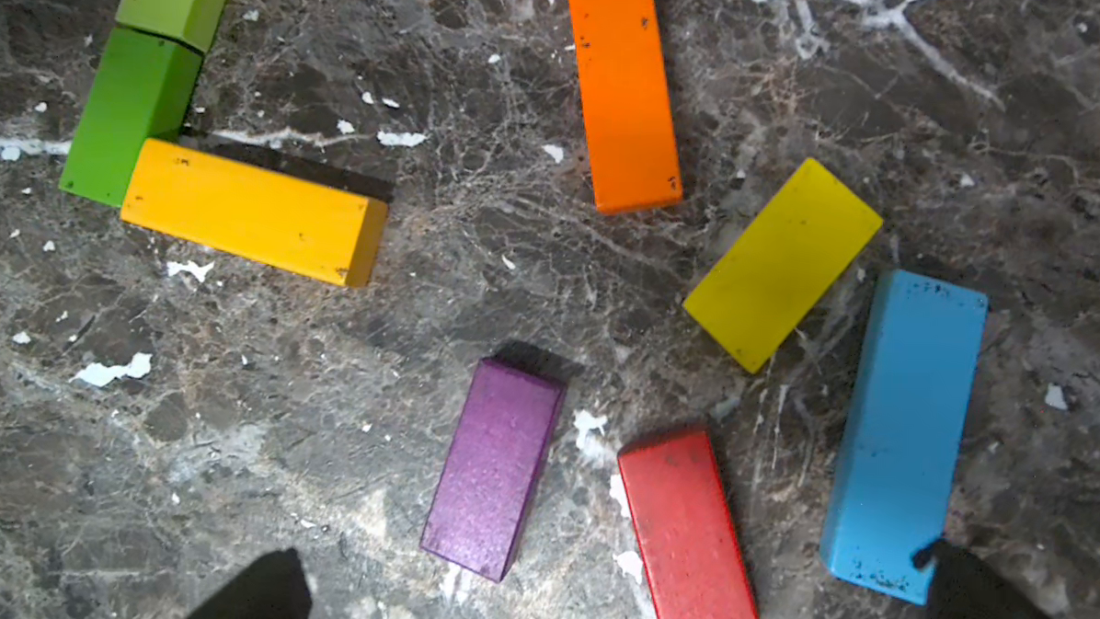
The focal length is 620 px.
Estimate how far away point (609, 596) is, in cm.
20.0
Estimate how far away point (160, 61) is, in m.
0.228
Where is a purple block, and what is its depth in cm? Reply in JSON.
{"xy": [487, 484], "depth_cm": 19.5}
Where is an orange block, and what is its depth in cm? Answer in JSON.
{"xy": [635, 166], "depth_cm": 20.3}
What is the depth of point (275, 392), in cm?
22.3
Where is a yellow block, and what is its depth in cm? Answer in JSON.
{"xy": [812, 227], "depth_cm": 19.3}
